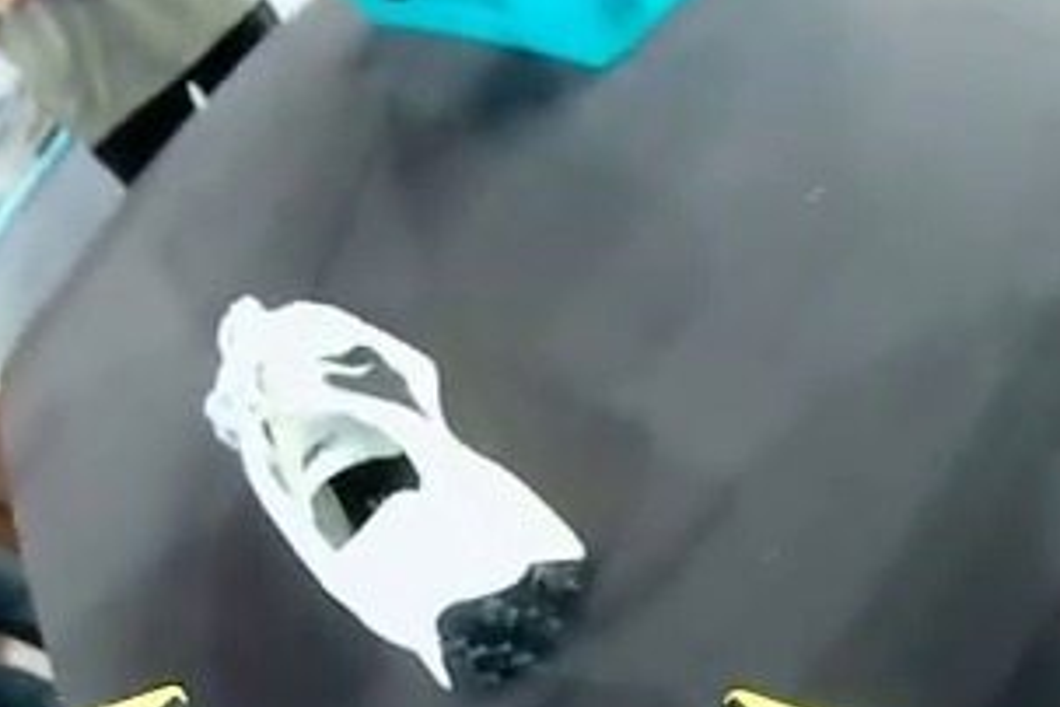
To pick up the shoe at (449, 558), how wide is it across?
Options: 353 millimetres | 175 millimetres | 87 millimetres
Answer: 87 millimetres
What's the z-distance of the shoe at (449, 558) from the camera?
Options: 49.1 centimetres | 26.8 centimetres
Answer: 26.8 centimetres
